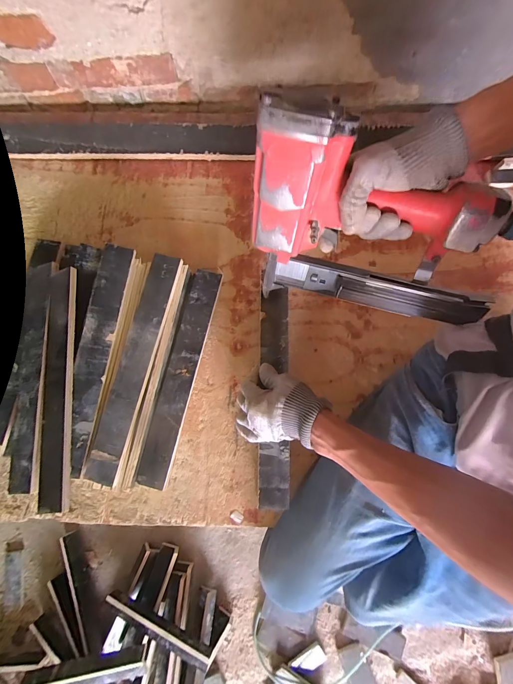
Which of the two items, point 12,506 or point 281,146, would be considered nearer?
point 281,146

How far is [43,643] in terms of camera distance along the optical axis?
105.3 centimetres

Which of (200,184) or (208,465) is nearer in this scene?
(208,465)

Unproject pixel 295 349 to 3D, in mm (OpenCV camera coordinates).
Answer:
(71, 13, 548)

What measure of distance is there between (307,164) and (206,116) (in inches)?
19.26

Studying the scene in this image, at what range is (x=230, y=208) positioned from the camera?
0.586 m

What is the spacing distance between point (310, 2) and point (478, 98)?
0.412 meters

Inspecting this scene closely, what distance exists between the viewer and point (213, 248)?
582mm

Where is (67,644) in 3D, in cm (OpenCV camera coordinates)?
(-65.2, 104.4, 102.5)

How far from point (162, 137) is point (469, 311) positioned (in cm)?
63.7

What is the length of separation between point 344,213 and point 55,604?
1545mm

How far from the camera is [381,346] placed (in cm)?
54.5

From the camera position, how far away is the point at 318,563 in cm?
42.5

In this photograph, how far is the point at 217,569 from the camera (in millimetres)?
1093

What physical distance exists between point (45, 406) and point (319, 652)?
1279 mm

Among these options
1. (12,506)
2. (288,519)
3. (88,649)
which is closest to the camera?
(288,519)

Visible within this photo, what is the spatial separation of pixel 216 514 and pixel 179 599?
836 mm

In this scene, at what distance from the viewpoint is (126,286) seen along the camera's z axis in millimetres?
501

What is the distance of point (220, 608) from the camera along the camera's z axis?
106.6 cm

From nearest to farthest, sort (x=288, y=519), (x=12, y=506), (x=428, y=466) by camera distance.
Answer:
(x=428, y=466) < (x=288, y=519) < (x=12, y=506)

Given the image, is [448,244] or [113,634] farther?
[113,634]

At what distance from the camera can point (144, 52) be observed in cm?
54.9

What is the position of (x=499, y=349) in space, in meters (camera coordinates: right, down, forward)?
(0.285, 0.009, 0.348)
